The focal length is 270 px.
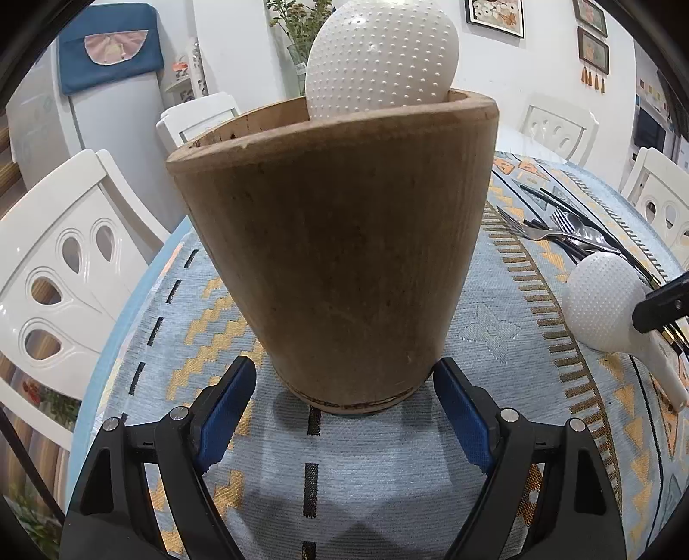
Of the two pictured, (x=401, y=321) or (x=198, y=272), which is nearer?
(x=401, y=321)

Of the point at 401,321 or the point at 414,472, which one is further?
the point at 414,472

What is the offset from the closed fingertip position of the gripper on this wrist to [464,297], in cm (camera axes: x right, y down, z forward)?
(8.2, -2.9, 3.2)

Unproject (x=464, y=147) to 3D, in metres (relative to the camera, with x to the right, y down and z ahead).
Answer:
(0.022, -0.025, 0.039)

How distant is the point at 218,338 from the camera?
0.16m

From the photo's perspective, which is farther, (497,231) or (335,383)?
(497,231)

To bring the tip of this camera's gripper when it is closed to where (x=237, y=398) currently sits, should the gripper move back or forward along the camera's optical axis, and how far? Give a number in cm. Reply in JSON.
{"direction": "back", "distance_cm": 3.7}

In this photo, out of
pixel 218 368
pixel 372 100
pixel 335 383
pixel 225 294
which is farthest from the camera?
pixel 225 294

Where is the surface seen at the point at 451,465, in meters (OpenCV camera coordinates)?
(0.050, 0.080, 0.093)

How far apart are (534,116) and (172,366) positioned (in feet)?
3.79

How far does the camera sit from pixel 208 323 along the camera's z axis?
165 millimetres

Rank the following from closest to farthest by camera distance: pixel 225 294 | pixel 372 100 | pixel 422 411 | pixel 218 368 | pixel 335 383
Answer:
pixel 372 100
pixel 335 383
pixel 422 411
pixel 218 368
pixel 225 294

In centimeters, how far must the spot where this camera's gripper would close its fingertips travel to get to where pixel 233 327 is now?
7.7

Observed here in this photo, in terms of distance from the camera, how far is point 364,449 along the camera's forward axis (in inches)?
4.13

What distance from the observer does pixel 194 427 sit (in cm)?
6.4

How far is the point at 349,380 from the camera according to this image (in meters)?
0.09

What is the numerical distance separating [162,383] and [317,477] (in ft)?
0.37

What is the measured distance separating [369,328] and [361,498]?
0.273 feet

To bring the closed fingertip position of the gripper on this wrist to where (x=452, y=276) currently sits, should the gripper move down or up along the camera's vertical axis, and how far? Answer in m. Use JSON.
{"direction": "up", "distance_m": 0.038}

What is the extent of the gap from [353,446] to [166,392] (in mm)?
116

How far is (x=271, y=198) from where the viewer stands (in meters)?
0.04

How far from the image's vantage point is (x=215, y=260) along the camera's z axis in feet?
0.20

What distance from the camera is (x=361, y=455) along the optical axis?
103 mm

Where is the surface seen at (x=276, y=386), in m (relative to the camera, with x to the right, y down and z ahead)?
(-0.035, 0.052, 0.132)

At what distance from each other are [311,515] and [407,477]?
4.6cm

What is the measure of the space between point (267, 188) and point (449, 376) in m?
0.10

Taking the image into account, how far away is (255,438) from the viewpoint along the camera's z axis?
111 millimetres
